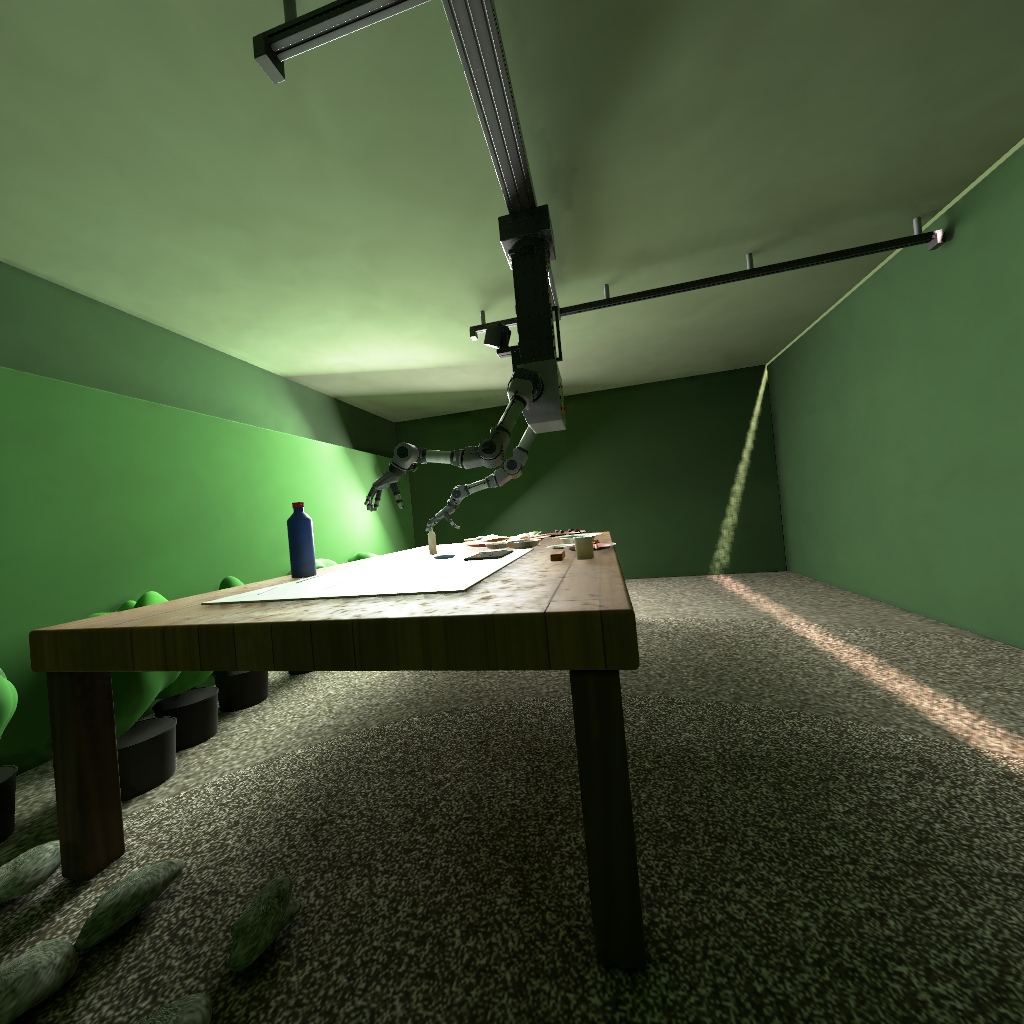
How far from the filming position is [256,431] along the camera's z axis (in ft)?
10.123

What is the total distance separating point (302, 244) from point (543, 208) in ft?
4.103

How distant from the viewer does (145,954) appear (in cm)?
90.6

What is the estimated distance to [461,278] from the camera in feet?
7.989

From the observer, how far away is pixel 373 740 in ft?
5.683

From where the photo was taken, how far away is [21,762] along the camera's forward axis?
1.728 meters

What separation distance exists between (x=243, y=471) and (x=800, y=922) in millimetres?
3542

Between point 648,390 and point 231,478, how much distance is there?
14.406 ft

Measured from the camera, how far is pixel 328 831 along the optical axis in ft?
4.029

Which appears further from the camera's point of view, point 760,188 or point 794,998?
point 760,188

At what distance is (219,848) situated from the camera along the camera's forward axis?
1200 millimetres

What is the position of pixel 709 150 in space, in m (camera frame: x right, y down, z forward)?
(0.845, -1.546, 1.698)

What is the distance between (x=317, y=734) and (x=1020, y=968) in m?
2.146

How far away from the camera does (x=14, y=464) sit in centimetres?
179.1

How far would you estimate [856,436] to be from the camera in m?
3.158

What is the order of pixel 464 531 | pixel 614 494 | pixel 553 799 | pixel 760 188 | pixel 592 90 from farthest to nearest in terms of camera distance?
pixel 464 531 > pixel 614 494 > pixel 760 188 > pixel 592 90 > pixel 553 799

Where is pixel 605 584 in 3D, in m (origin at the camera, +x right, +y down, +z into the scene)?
(0.244, 0.189, 1.035)

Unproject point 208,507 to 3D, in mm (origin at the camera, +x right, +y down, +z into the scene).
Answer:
(-2029, -30, 2654)

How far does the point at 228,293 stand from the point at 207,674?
2.146 m

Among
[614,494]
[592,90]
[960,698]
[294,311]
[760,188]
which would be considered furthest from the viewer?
[614,494]

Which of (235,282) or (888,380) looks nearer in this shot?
(235,282)

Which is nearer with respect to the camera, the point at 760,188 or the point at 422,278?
the point at 760,188

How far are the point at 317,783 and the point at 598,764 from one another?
48.19 inches
